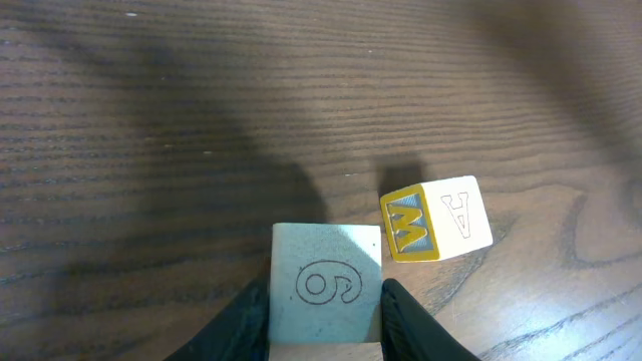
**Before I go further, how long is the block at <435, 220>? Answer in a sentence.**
The true length of the block at <435, 220>, not its pixel size, is 4.1 centimeters.

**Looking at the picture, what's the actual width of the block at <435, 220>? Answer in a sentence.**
The block at <435, 220> measures 2.9 centimeters across.

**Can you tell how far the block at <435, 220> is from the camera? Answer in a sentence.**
The block at <435, 220> sits 12.3 centimeters from the camera.

